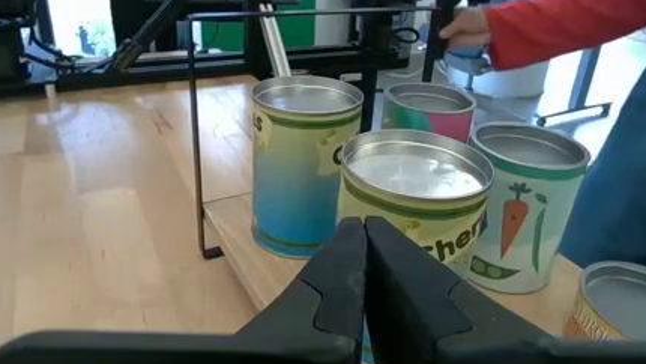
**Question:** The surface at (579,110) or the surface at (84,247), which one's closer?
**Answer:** the surface at (84,247)

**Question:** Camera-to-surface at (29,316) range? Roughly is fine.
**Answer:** 315mm

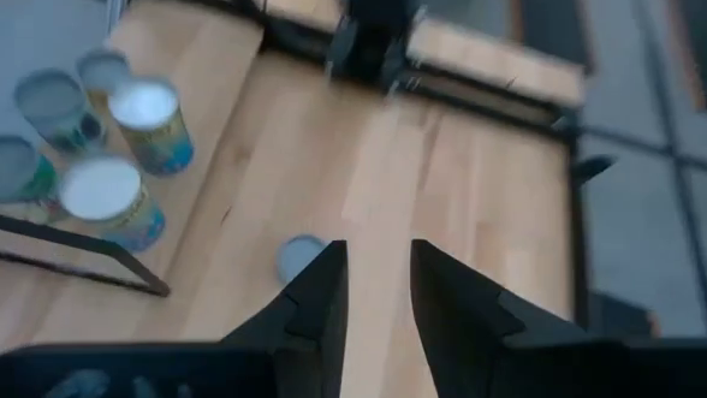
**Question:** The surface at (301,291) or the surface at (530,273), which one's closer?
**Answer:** the surface at (301,291)

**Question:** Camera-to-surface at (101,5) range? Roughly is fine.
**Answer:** 623mm

